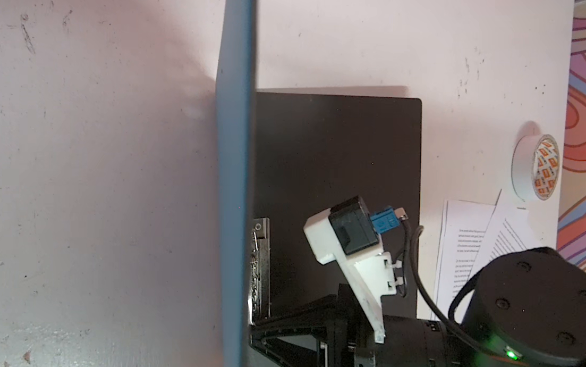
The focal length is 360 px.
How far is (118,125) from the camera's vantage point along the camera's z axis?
24.0 cm

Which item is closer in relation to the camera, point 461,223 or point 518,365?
point 518,365

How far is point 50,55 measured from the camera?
0.692ft

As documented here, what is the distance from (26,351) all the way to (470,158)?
1.767 ft

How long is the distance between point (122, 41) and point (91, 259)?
0.487 feet

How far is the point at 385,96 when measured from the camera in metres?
0.417

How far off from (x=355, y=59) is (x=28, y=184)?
31.9 centimetres

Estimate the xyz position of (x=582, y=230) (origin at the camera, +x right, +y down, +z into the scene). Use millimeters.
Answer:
(500, 80, 745)

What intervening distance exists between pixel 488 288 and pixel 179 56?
0.251 meters

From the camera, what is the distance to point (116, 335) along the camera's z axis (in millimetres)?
243

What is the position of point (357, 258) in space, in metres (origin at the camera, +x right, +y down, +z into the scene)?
(0.042, 0.049, 0.259)

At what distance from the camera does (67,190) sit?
0.219 meters

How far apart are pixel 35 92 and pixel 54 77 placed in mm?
15

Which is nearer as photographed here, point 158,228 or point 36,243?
point 36,243

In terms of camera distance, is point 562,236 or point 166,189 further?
point 562,236

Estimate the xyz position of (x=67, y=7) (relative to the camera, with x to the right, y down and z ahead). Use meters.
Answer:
(-0.151, -0.110, 0.216)

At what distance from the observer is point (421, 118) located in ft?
1.503

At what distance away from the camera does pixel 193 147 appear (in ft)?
0.910

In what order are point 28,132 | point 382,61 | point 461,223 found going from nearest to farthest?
point 28,132, point 382,61, point 461,223

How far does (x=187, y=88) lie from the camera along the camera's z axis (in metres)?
0.273

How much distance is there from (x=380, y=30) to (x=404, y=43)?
0.041m

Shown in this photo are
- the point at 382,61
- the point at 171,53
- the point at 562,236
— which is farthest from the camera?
the point at 562,236

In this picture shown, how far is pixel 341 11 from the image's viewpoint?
0.374 meters
